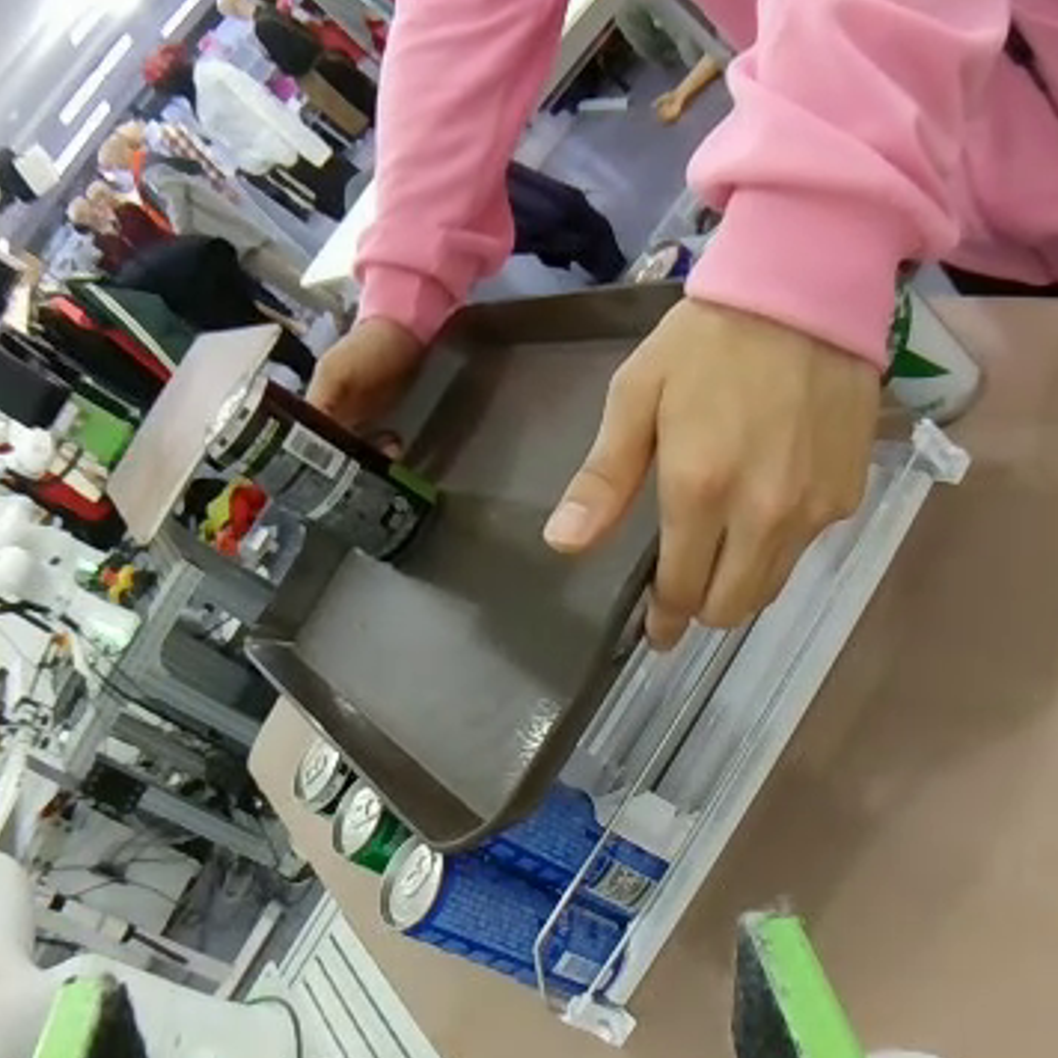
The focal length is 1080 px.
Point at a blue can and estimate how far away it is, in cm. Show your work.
Position in the image: (622, 887)
Edges: (556, 889), (590, 804)
Size in pixels = √((590 - 556)² + (889 - 804)²) = 92 px
Physical size ≈ 4.7 cm
Distance = focal length × physical size / size in pixels = 1080 × 4.7 / 92 = 55.2 cm
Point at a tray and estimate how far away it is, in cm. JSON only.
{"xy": [459, 667], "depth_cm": 56.3}
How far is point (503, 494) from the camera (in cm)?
60.9
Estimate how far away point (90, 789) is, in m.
2.888
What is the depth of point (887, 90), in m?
0.364
